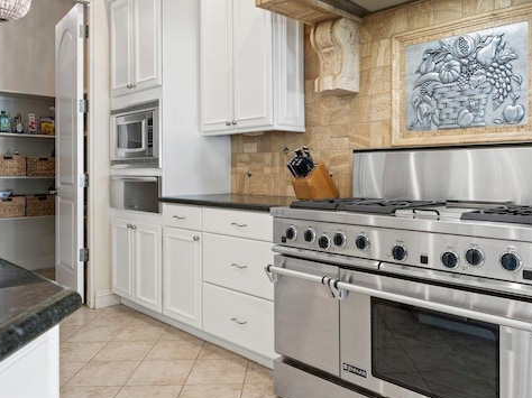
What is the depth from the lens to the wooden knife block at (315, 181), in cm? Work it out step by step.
Edges: (292, 187), (337, 187)
Real size across the line of sight ≈ 25.3 cm
Apparent size = 337 − 292 = 45 px
Focal length ≈ 460 px
Depth = focal length × real size / apparent size = 460 × 25.3 / 45 = 258.6 cm
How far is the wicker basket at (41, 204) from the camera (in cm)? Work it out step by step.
Edges: (25, 205), (55, 205)
Real size across the line of sight ≈ 31.8 cm
Apparent size = 55 − 25 = 30 px
Depth = focal length × real size / apparent size = 460 × 31.8 / 30 = 487.6 cm
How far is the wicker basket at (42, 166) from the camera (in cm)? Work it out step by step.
Edges: (26, 166), (55, 166)
Real size across the line of sight ≈ 30.8 cm
Apparent size = 55 − 26 = 29 px
Depth = focal length × real size / apparent size = 460 × 30.8 / 29 = 488.6 cm
